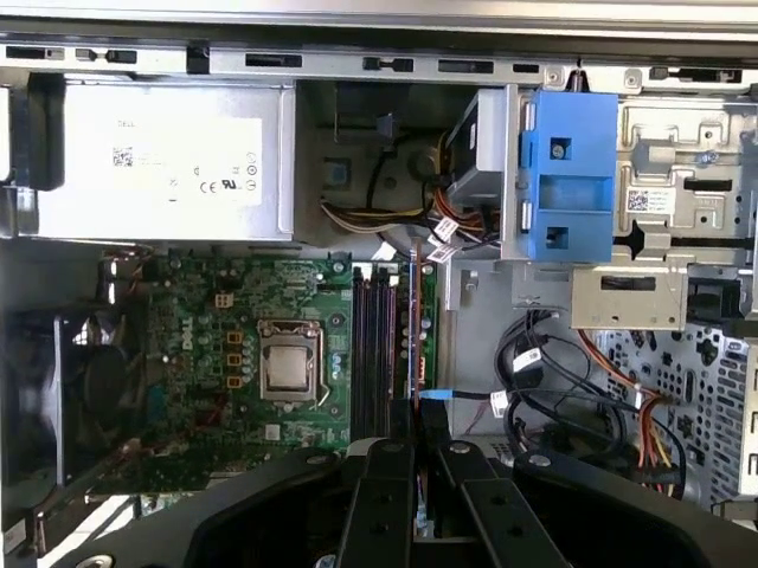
Prompt: For a 20 mm opening, is the processor socket narrow enough? (yes/no)
Response: No

Prompt: Estimate how far from the lens the processor socket is.
Response: 380 mm, roughly.

